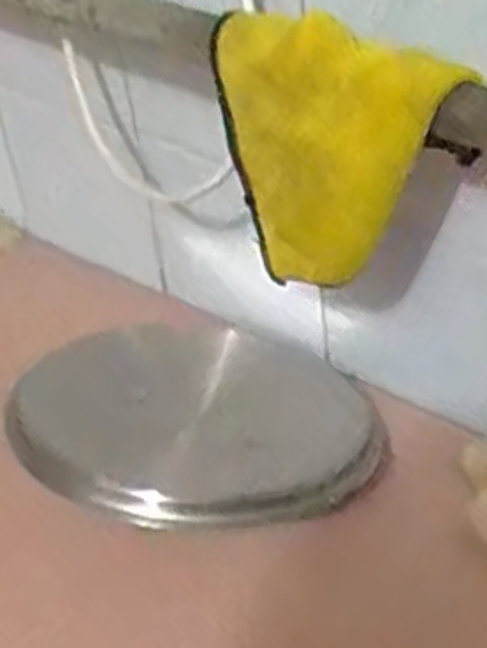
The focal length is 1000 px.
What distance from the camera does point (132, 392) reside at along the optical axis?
2.098 feet

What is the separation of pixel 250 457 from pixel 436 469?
10.9 cm

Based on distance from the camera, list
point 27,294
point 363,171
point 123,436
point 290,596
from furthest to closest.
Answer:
point 27,294 > point 123,436 > point 290,596 > point 363,171

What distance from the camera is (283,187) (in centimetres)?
48.5

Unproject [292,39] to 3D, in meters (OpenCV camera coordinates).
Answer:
(0.022, -0.130, 0.441)

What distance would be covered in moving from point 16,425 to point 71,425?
0.036m

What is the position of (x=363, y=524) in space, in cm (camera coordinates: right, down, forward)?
(6.8, 11.2, 58.0)

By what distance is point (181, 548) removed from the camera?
0.588m

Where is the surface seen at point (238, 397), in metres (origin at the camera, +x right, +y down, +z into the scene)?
(-0.003, 0.045, 0.630)

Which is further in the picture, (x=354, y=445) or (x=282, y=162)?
(x=354, y=445)

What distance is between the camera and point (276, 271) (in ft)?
1.709

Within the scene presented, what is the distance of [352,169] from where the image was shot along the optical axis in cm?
45.1

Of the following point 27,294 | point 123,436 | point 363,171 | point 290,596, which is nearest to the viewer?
point 363,171

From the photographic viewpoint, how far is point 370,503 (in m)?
0.585

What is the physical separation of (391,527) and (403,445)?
0.049m

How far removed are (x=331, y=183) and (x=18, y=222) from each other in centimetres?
45.2

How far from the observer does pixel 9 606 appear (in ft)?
1.940

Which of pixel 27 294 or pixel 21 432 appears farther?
pixel 27 294

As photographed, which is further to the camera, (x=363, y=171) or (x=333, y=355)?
(x=333, y=355)

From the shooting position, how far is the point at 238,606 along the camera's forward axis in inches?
22.33

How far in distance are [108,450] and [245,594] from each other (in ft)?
0.386

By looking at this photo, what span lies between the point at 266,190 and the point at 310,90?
7.2 cm

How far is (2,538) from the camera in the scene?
62.3 cm
